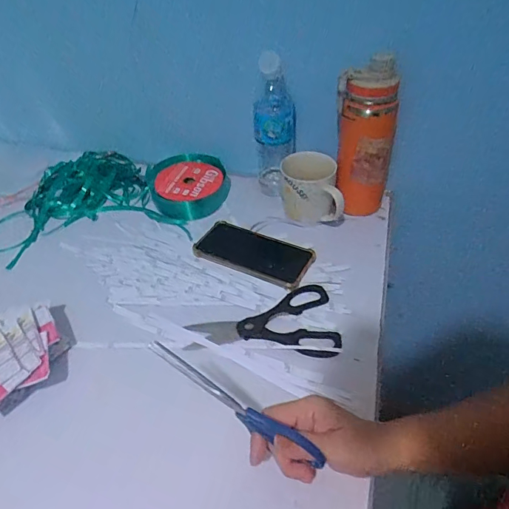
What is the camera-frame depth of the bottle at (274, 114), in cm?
66.3
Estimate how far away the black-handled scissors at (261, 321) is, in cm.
52.8
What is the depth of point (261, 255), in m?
0.610
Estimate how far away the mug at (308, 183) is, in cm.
65.3
